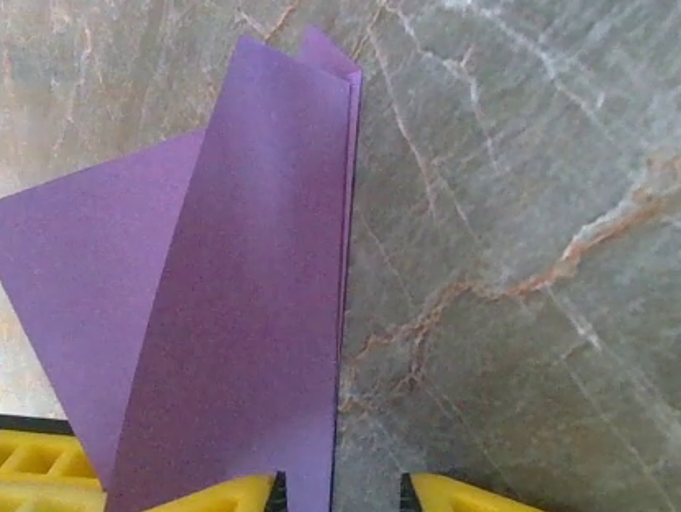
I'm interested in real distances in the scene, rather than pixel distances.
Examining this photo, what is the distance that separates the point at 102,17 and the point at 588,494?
144mm

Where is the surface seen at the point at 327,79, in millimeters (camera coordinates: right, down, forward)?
(-2, -25, 90)

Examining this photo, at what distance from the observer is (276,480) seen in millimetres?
87

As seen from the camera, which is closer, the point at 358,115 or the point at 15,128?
the point at 358,115

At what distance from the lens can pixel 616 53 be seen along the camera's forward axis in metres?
0.06

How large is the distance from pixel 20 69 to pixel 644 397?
0.705 ft

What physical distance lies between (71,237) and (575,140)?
88 mm

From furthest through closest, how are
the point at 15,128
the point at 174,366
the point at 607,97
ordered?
the point at 15,128 → the point at 174,366 → the point at 607,97

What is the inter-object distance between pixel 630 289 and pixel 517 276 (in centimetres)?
1.4

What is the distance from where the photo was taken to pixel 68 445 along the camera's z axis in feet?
0.48

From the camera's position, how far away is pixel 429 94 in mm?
81

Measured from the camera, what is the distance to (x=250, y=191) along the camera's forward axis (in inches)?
3.79

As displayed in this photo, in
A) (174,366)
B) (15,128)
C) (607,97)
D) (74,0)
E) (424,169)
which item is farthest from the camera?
(15,128)

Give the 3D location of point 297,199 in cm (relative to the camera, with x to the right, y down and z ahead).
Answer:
(-0.6, -0.8, 9.7)

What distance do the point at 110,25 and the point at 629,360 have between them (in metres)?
0.13

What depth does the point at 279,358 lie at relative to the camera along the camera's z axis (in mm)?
107

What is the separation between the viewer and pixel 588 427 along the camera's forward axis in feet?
0.24

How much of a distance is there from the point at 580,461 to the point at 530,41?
0.158 feet

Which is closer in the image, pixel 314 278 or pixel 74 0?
pixel 314 278

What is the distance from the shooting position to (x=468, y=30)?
0.244 ft

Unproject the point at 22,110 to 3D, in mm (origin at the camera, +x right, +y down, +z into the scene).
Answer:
(-110, -50, 221)

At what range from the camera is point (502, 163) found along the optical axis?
0.07m

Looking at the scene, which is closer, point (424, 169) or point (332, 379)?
point (424, 169)
